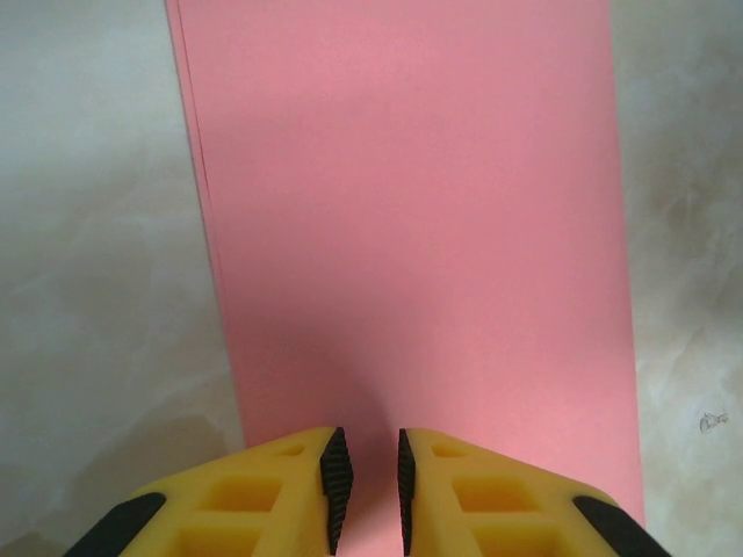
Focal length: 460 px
side offset from the fingertips to the thin salmon-pink paper sheet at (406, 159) (cm) = right: 0.8
gripper approach offset of the thin salmon-pink paper sheet (cm) = 2.8
